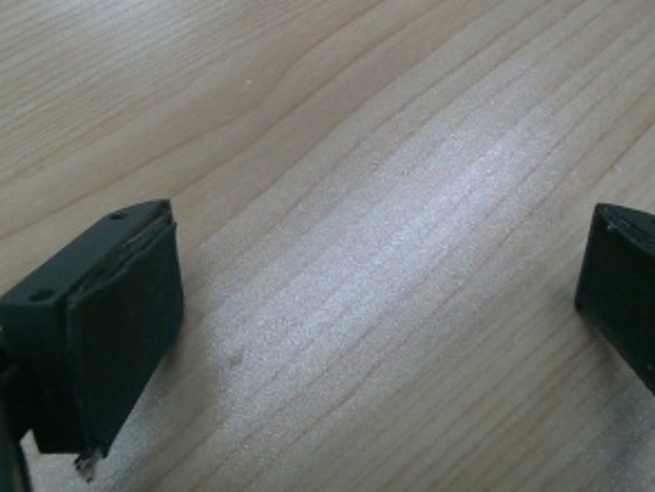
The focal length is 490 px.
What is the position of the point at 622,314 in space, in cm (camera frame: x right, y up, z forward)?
(5.1, -1.2, 8.1)

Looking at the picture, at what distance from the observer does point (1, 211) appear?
111 mm

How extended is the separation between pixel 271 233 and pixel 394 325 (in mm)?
34

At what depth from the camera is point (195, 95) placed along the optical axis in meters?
0.124

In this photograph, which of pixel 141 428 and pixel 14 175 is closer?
pixel 141 428

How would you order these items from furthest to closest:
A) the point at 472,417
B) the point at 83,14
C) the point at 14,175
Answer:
the point at 83,14 → the point at 14,175 → the point at 472,417

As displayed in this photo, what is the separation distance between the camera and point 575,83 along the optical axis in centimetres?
12.5

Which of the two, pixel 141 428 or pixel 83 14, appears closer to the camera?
pixel 141 428

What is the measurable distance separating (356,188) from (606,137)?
6.5 centimetres

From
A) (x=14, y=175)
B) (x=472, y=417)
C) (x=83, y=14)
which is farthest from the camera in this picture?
(x=83, y=14)

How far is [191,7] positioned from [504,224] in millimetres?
104

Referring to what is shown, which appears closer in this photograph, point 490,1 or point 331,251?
point 331,251

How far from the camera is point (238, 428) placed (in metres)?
0.092

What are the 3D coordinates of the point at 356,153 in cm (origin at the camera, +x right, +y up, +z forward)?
(0.7, 2.2, 11.7)

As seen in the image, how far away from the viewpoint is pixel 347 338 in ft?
0.323

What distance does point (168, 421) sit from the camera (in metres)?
0.093

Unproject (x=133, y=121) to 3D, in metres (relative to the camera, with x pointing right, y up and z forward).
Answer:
(-0.048, 0.031, 0.121)

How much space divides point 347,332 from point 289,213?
0.030 meters

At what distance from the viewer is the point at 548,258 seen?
4.13 inches

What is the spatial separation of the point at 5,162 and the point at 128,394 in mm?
75

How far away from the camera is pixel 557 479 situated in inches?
3.44

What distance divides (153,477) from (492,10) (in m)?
0.143

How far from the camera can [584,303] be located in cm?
9.7
